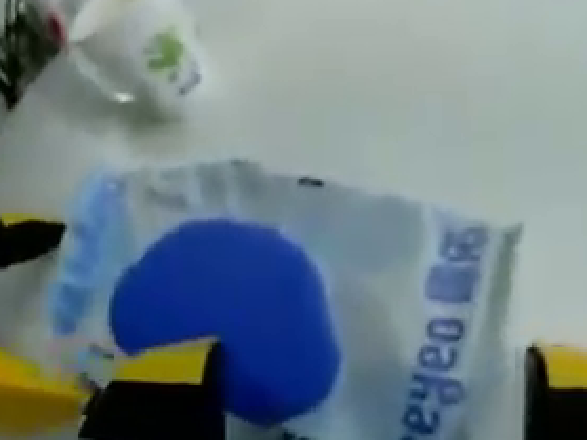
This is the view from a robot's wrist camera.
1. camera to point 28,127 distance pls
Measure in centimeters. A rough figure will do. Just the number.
38
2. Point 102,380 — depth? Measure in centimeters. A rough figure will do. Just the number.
18
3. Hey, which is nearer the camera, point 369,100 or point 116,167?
point 369,100
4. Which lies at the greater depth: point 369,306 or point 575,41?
point 575,41
